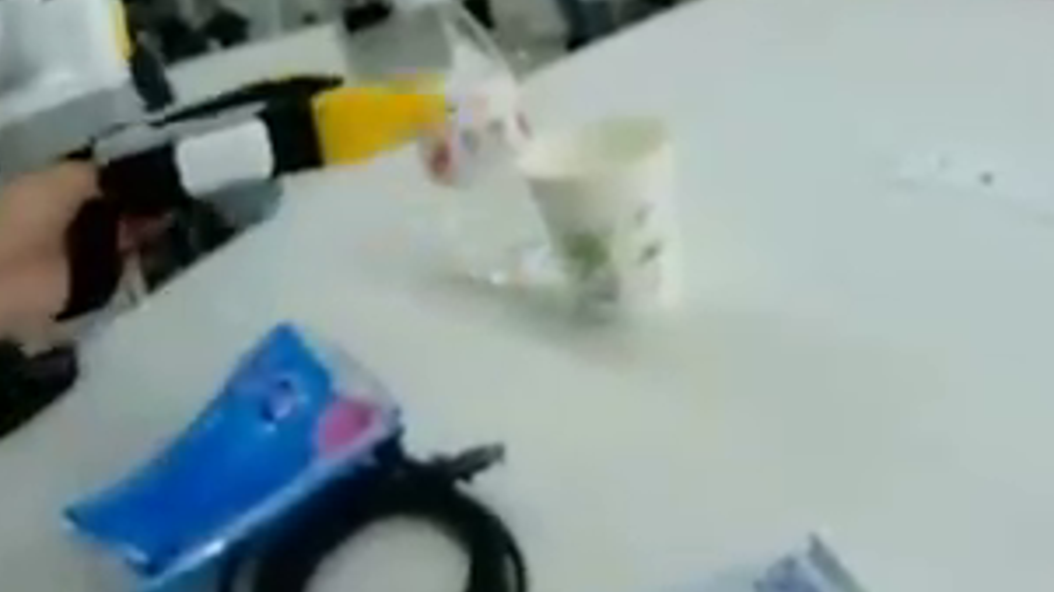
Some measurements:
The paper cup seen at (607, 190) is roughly 5.7cm across.
